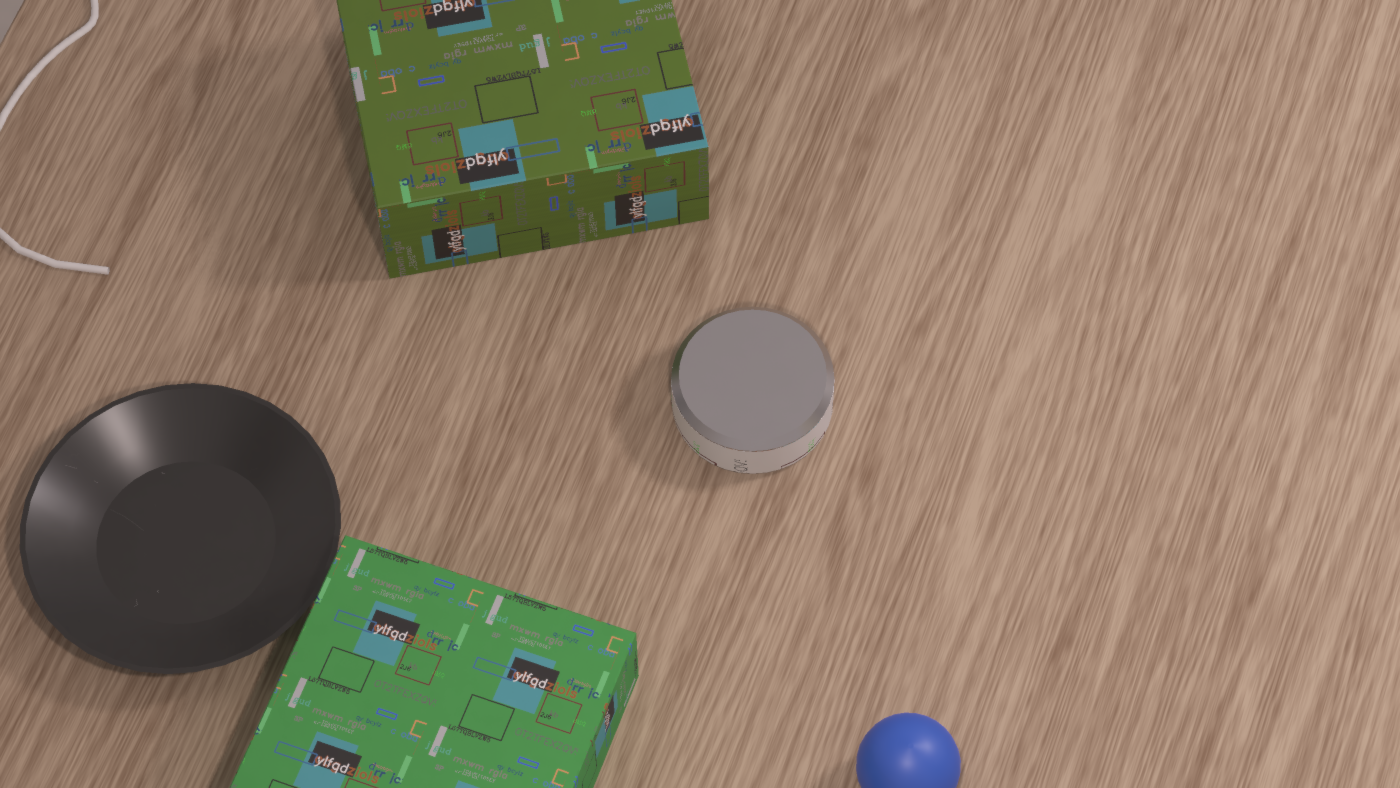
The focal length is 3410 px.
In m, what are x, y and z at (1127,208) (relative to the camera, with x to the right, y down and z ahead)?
(0.233, -0.101, 1.857)

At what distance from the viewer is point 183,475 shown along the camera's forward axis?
5.845 feet

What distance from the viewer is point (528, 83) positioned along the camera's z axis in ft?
5.929

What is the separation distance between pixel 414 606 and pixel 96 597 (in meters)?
0.177

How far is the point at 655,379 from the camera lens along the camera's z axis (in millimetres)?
1811

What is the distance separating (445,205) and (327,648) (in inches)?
9.96

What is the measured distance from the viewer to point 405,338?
5.981 feet

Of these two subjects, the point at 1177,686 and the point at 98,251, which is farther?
the point at 98,251

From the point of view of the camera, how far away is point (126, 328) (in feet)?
5.994

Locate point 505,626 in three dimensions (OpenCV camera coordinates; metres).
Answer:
(-0.096, 0.115, 1.684)

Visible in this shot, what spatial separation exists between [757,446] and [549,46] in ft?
0.811

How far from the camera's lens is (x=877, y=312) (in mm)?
1828

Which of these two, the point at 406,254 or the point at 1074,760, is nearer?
the point at 1074,760

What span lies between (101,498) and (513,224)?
260mm

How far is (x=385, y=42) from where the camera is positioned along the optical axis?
5.970 feet

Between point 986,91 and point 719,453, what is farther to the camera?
point 986,91

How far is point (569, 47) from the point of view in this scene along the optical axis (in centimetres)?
181.7

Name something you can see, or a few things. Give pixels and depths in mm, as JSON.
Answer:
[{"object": "plate", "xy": [180, 528], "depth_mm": 1768}, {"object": "can", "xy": [752, 390], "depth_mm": 1768}]
